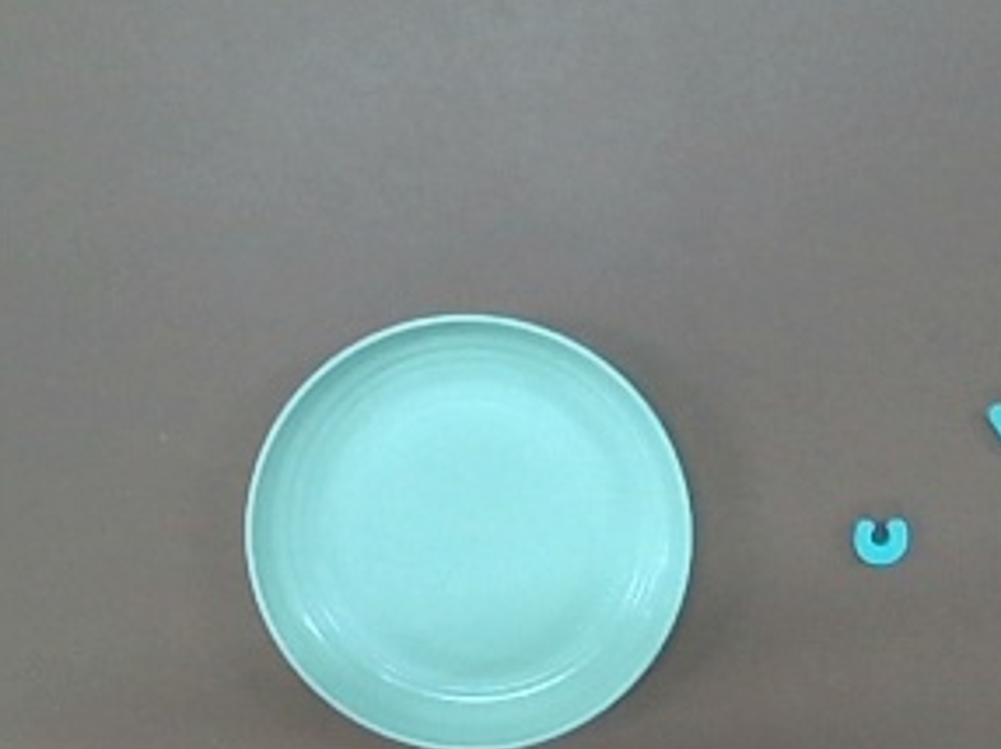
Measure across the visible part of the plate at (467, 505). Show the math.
True size: about 19.8 cm
Opposite edges: (246, 533), (691, 533)
Apparent size = 691 - 246 = 445 px
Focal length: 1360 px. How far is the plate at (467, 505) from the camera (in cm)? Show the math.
Depth = focal length * true size / apparent size = 1360 * 19.8 / 445 = 60.5 cm
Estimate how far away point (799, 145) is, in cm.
59.9
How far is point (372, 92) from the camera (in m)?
0.595
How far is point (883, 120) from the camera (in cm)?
59.7
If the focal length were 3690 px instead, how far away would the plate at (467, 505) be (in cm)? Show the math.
Depth = focal length * true size / apparent size = 3690 * 19.8 / 445 = 164.2 cm
